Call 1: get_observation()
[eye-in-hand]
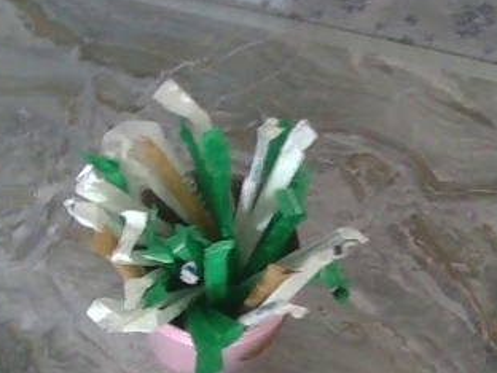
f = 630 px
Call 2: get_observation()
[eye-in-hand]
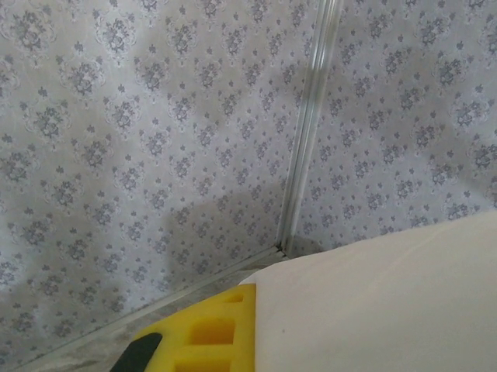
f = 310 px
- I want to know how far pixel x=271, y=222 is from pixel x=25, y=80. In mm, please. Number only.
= 729
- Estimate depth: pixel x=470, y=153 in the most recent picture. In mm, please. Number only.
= 584
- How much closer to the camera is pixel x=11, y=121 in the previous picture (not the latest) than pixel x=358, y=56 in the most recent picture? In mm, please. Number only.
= 142
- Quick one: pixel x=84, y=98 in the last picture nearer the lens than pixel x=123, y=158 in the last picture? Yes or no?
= Yes.
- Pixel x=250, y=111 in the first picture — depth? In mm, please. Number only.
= 583
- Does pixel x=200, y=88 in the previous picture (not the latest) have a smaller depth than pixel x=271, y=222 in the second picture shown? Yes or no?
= Yes.
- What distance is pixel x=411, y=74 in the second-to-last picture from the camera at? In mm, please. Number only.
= 613
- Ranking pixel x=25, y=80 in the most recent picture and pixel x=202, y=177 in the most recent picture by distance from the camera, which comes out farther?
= pixel x=202, y=177 in the most recent picture
